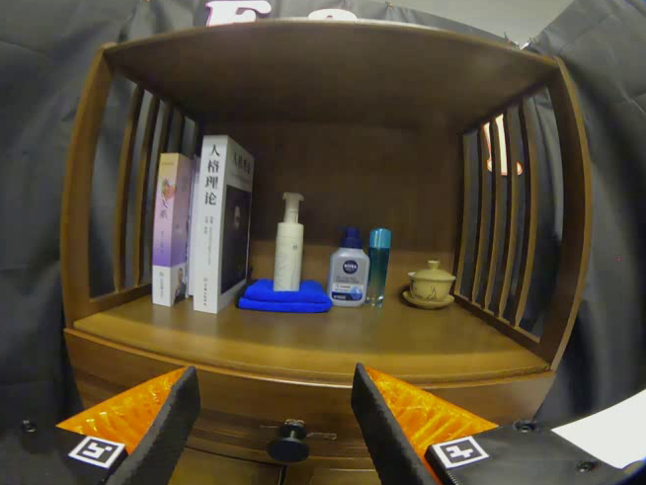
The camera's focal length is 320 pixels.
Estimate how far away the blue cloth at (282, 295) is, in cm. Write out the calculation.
Real size ≈ 12.2 cm
Edge pixels: (242, 295), (328, 296)
Size in the image = √((328 − 242)² + (296 − 295)²) = 86 px
Distance = focal length × real size / size in the image = 320 × 12.2 / 86 = 45.4 cm
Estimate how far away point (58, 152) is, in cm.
79.3
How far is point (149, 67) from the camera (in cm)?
34.6
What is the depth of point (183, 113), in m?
0.526
